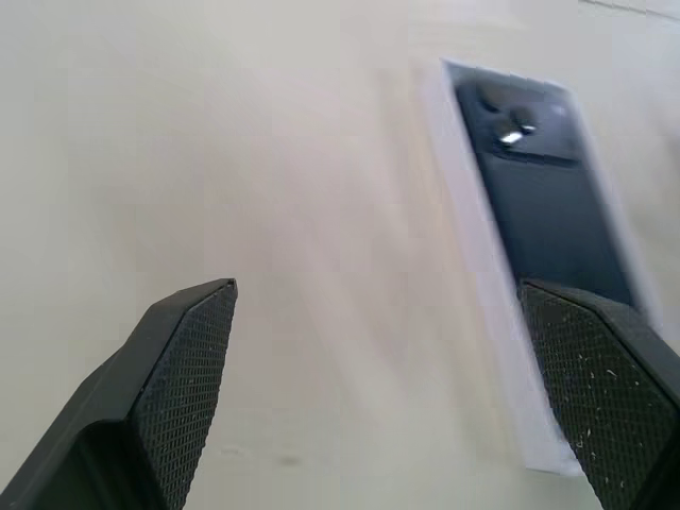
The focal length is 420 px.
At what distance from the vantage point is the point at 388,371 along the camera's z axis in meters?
0.137

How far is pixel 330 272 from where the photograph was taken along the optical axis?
0.141 meters

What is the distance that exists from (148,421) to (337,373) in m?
0.075

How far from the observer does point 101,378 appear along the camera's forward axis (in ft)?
0.200

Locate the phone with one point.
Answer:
[542, 201]

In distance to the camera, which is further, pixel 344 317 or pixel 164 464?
pixel 344 317

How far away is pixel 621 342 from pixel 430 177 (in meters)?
0.116

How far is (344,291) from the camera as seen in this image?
5.54 inches

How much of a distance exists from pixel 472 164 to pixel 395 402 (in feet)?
0.340

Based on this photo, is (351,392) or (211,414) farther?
(351,392)

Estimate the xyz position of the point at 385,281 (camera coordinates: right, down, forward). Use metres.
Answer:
(0.016, 0.009, 0.149)

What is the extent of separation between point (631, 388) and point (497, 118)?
0.153 m

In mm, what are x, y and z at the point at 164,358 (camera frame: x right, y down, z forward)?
(-27, 16, 63)

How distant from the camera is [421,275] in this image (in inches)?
6.18

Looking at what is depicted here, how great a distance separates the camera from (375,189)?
0.162m

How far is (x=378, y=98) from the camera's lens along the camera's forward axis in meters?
0.177

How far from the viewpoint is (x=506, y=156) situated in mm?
183

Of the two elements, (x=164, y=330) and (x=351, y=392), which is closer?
(x=164, y=330)
